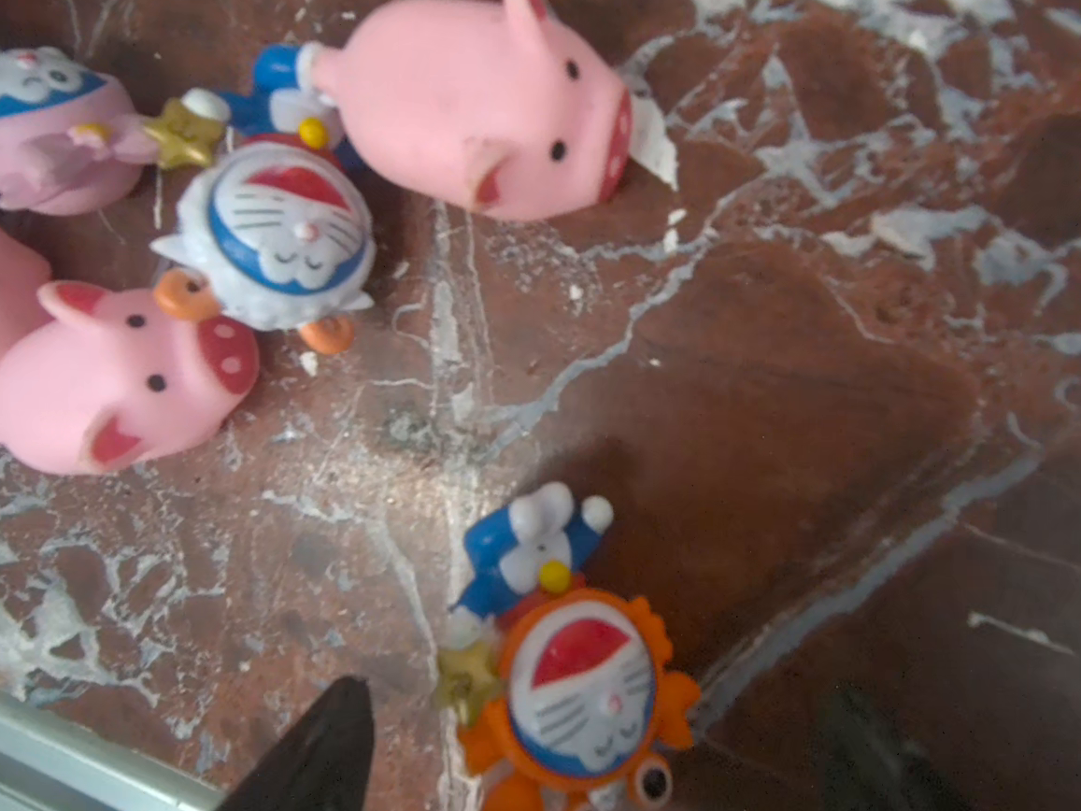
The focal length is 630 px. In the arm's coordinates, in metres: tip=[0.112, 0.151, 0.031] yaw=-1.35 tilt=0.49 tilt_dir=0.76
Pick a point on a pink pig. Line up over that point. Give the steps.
Pink pig: at (487, 111)
Spot straight below the gripper: (578, 708)
Gap right in the picture ≈ -0.014 m
Gap up in the picture ≈ 0.083 m
Picture right, in the arm's axes = (cos(yaw), sin(yaw)) = (cos(-1.35), sin(-1.35)) = (0.219, -0.976)
Picture up, in the arm's axes = (-sin(yaw), cos(yaw)) = (0.976, 0.219)
Move = gap right × picture right + gap up × picture up = -0.014 × (0.219, -0.976) + 0.083 × (0.976, 0.219) = (0.078, 0.032) m
New position = tip + move = (0.112, 0.151) + (0.078, 0.032) = (0.190, 0.183) m
Distance to move = √(0.078² + 0.032²) = 0.084 m
Lined up before moving (within 0.02 m)? 0.084 ≥ 0.02, so no
